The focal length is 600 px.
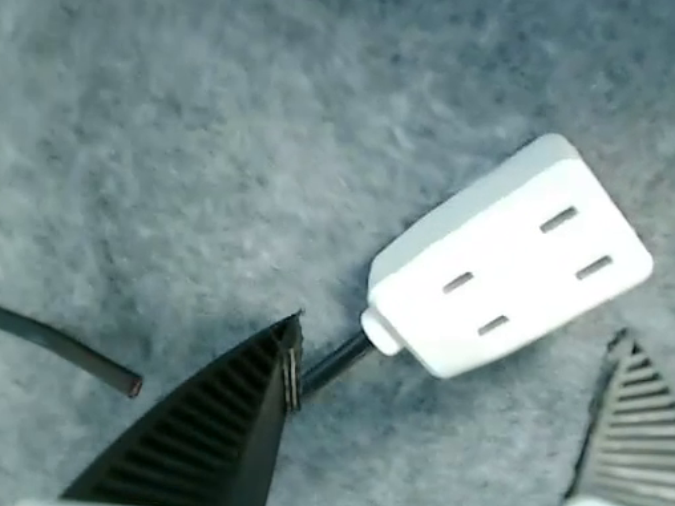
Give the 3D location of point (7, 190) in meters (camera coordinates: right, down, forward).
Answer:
(-0.092, -0.017, 0.167)

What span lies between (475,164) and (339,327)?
58 mm

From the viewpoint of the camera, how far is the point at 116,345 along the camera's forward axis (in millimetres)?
183

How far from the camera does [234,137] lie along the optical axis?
0.147 meters

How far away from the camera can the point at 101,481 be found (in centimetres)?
8.4

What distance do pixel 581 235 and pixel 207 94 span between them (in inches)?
3.55

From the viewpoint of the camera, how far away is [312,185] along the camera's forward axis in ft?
0.488

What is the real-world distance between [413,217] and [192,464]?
8.1cm

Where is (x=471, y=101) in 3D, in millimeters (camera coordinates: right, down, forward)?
(30, -34, 134)

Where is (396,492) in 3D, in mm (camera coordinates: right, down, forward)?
(19, 75, 189)

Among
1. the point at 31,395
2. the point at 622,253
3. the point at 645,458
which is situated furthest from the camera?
the point at 31,395

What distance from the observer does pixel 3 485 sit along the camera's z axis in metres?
0.220

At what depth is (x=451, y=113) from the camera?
0.135m

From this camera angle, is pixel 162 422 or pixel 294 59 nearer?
pixel 162 422

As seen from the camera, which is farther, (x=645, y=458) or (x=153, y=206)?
(x=153, y=206)

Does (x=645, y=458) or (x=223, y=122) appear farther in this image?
(x=223, y=122)

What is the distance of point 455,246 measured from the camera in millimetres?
129

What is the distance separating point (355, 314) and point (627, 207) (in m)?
0.072

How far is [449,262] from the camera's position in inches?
5.16

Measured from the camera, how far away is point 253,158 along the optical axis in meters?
0.149

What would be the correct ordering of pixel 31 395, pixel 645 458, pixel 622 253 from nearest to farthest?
pixel 645 458, pixel 622 253, pixel 31 395

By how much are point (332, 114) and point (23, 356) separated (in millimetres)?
130

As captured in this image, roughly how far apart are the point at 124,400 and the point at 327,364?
0.070 meters
